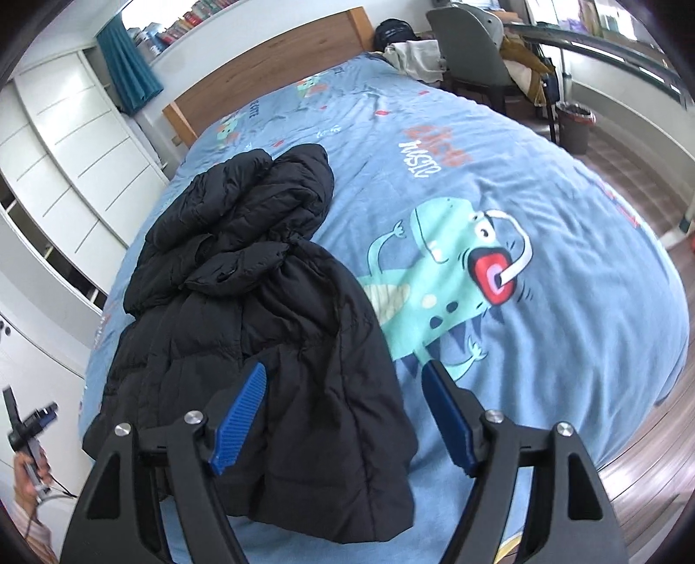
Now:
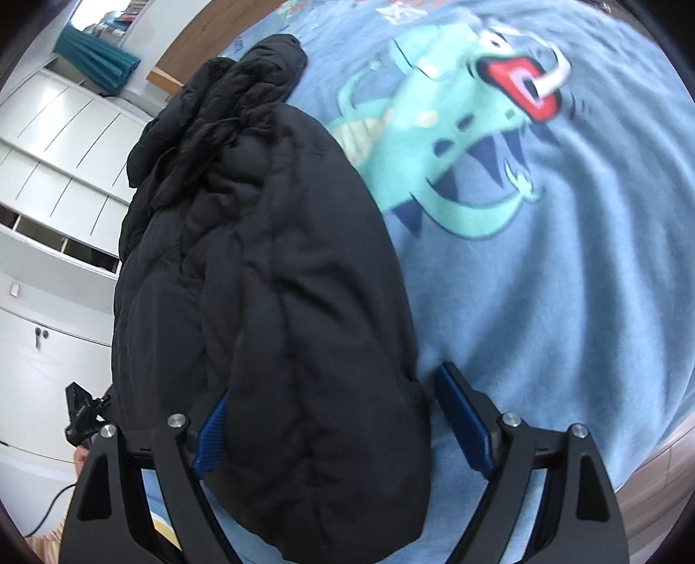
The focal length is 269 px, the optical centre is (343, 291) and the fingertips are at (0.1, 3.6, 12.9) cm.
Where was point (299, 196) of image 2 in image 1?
[360, 355]
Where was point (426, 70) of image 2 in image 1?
[434, 254]
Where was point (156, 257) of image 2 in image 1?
[211, 345]
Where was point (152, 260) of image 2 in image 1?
[205, 345]
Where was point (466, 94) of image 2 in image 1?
[456, 284]
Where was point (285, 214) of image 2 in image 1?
[351, 364]
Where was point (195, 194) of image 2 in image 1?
[246, 300]
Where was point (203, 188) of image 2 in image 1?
[257, 300]
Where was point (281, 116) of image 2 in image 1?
[340, 279]
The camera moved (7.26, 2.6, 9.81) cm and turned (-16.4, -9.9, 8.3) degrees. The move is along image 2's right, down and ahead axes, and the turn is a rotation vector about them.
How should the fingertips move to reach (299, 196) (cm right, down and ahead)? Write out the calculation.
In image 1: (360, 355)
Lens distortion: small
Without the rotation = (360, 355) rotated by (16.4, 9.9, -8.3) degrees = (410, 271)
Parallax in x = 410 - 299 = 111 px
Pixels from centre = 410 - 343 = 67 px
Depth = (focal length * move right - pixels from centre * move ahead) / parallax = (269 * 7.26 - 67 * 9.81) / 111 = (1952.94 - 657.27) / 111 = 1295.67 / 111 = 11.7 cm
Right of the camera ~ -2.0 cm
Down from the camera ~ -4.3 cm
Offset = (right, down, depth) - fingertips = (-2.0, -4.3, 11.7) - (0.1, 3.6, 12.9) = (-2.1, -7.9, -1.2) cm
Between the fingers? no
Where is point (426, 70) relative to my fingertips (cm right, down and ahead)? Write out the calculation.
In image 1: (434, 254)
Lens distortion: too large to triangulate
Depth ~ 13.8 cm
Right of the camera ~ 6.1 cm
Down from the camera ~ -16.1 cm
Offset = (right, down, depth) - fingertips = (6.1, -16.1, 13.8) - (0.1, 3.6, 12.9) = (6.0, -19.7, 0.9) cm
Between the fingers? no
